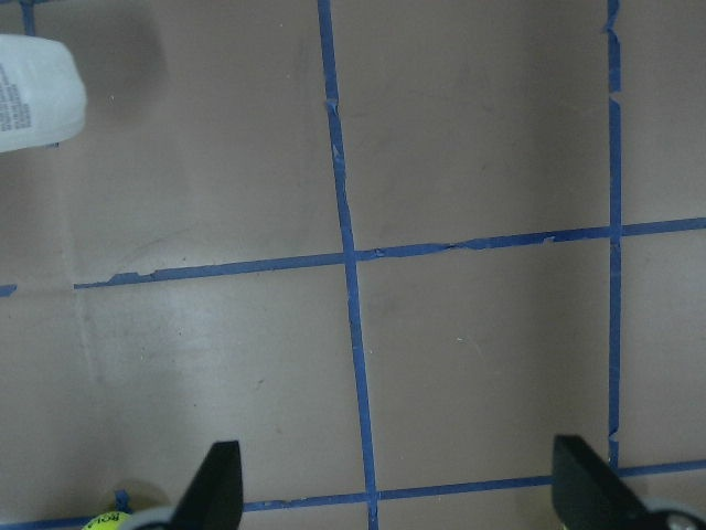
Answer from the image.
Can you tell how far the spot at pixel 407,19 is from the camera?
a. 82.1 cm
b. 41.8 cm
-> b. 41.8 cm
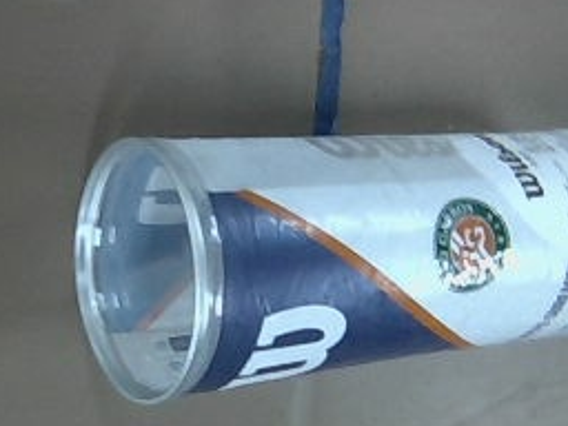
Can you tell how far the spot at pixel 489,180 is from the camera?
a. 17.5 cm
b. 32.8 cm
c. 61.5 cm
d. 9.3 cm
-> b. 32.8 cm
